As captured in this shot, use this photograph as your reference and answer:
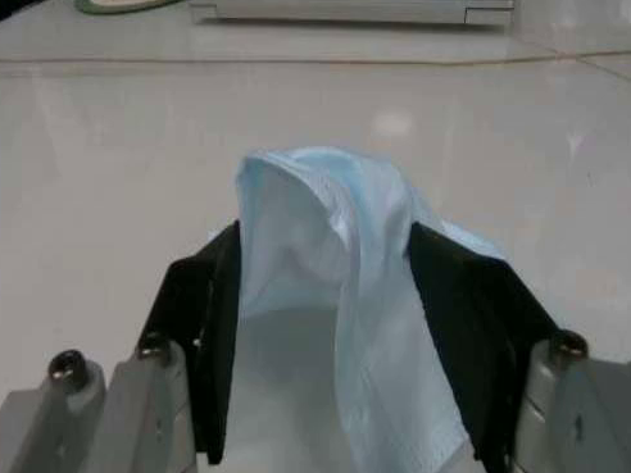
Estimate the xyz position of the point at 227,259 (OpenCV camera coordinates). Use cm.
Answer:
(-2.4, 0.5, 11.2)

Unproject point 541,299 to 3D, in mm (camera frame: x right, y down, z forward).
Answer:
(87, 18, 166)

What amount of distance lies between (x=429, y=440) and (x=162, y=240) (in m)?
0.143

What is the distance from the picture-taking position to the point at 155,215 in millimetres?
219

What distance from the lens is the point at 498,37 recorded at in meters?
0.339

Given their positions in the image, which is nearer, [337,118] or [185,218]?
[185,218]

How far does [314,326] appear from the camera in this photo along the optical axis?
163mm

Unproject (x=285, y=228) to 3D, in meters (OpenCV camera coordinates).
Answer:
(-0.011, -0.002, 0.149)

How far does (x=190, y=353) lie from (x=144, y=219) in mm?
148

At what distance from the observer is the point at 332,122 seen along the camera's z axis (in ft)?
0.888

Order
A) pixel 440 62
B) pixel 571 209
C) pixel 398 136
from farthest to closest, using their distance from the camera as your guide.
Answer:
pixel 440 62, pixel 398 136, pixel 571 209

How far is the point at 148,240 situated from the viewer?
0.676ft

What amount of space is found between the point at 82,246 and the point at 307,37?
0.801ft

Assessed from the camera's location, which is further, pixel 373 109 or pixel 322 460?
pixel 373 109

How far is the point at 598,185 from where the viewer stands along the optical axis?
21.0cm

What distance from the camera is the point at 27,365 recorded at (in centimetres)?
15.9

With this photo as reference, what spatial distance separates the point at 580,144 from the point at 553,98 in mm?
44

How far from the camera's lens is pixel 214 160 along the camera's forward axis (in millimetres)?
252

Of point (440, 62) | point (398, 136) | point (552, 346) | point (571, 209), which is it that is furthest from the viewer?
point (440, 62)

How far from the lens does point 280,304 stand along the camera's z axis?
0.168 m

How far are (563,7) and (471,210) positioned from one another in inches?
10.06

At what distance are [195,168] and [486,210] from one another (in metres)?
0.161

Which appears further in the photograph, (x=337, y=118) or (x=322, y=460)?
(x=337, y=118)
